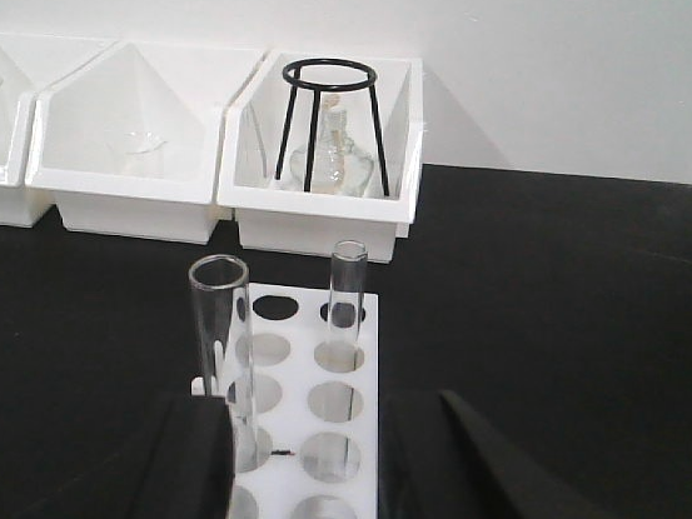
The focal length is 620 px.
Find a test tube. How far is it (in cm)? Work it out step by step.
Location: (219, 275)
Endpoints: (200, 364), (252, 361)
Span in pixels = sqrt((252 - 200)^2 + (364 - 361)^2) = 52 px
Actual span ≈ 1.7 cm
Depth = focal length * actual span / span in pixels = 620 * 1.7 / 52 = 20.3 cm
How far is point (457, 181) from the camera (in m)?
0.65
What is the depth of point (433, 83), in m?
0.64
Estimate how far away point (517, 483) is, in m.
0.08
